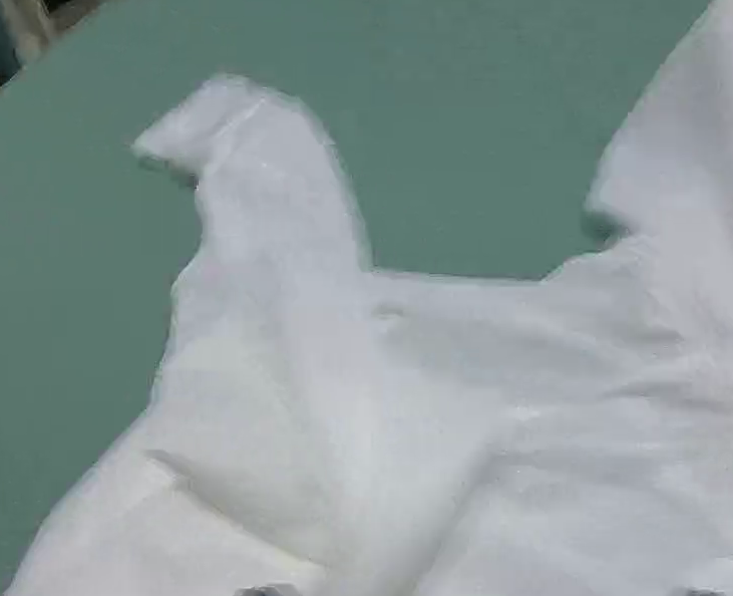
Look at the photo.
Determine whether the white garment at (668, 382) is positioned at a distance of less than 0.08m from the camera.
Nope.
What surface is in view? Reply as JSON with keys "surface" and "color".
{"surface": "tabletop", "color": "green"}
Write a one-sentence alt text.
A wrinkled white piece of fabric, apparently a garment, lies spread on a plain green surface.
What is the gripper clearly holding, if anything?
Nothing that can be seen
